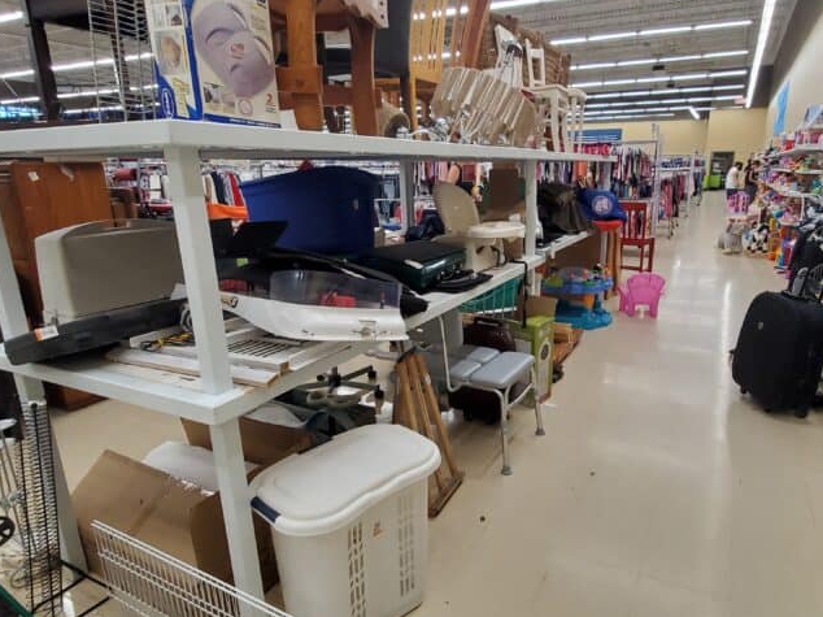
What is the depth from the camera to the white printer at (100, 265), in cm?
135.3
